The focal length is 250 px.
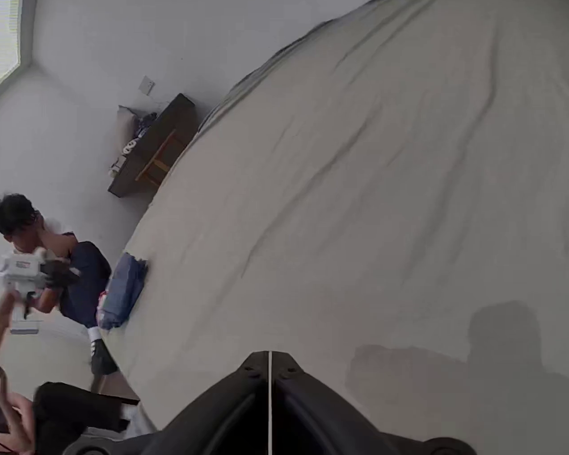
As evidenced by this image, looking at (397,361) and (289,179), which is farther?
(289,179)

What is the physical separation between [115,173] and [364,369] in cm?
214.3

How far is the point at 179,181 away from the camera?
892 millimetres

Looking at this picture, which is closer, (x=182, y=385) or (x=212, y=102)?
(x=182, y=385)

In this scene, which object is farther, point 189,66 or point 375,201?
point 189,66

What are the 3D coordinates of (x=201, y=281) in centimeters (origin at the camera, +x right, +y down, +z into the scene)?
(-12.9, 8.3, 37.4)

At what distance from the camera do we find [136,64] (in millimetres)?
1374

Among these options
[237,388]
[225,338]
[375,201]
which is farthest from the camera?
[225,338]

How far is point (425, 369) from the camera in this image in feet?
0.439

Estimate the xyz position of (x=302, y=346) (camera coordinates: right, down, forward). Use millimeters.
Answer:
(16, 103, 204)

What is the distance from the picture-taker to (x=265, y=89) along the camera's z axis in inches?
32.87

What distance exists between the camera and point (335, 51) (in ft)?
1.983

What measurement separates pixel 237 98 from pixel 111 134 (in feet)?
5.537

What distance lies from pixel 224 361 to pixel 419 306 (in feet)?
0.681

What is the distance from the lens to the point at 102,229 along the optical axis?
1890mm

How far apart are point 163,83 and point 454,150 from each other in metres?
1.926

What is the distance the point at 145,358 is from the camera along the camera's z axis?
0.361m

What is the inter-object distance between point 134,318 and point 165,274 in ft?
0.460

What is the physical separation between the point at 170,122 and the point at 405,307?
176.3 cm

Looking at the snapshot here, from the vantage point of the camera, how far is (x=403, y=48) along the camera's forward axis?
0.383m

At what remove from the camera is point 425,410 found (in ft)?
0.382

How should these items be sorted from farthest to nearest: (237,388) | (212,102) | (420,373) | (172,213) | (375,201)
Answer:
(212,102), (172,213), (375,201), (420,373), (237,388)

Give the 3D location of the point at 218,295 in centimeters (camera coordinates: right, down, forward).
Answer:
(-8.9, 9.1, 32.5)
